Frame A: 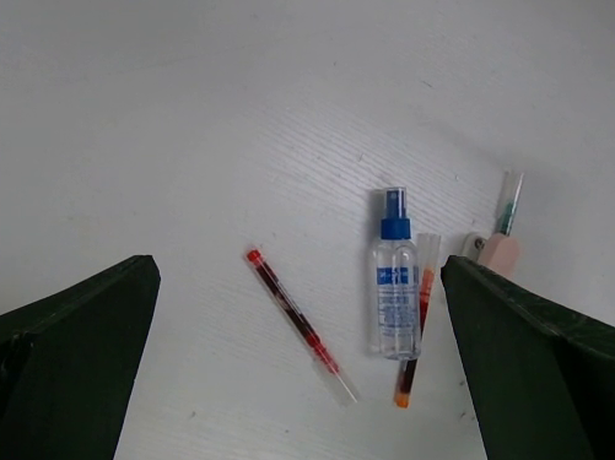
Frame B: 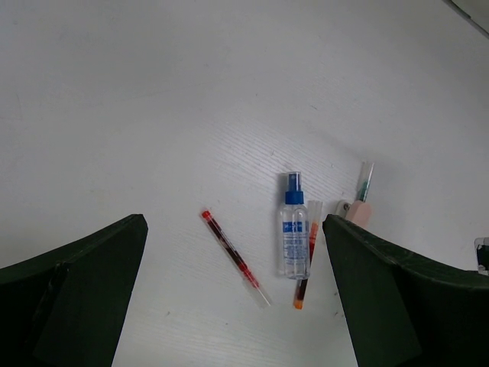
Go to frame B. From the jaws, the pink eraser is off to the right as seen in the photo.
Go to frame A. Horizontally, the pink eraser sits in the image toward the right.
